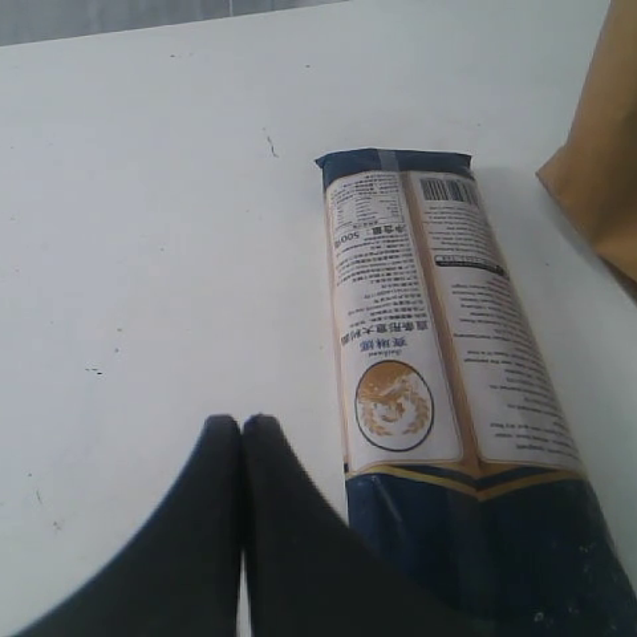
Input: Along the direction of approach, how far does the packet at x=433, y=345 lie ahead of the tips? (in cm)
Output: About 15.6 cm, forward only.
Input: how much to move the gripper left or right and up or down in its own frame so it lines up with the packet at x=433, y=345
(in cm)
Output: The gripper should go 8.5 cm right and 5.1 cm down.
